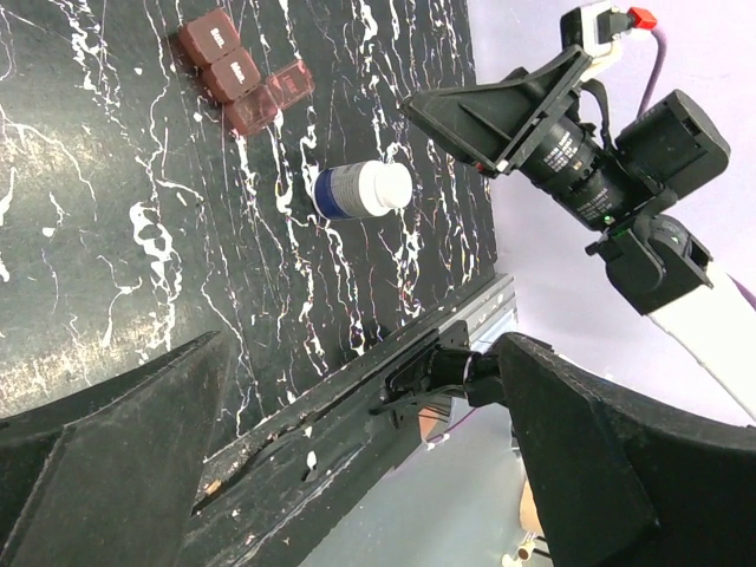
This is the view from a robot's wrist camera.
Determine the physical width of the bottle. In metres, please. Answer in a sentence. Answer: The true width of the bottle is 0.047 m.
Range to the white round cap (metres)? Answer in a sentence. Answer: From the look of it, the white round cap is 0.400 m from the camera.
Along the viewing direction, how far away is the bottle (metres)? Answer in a sentence. Answer: The distance from the camera to the bottle is 0.400 m.
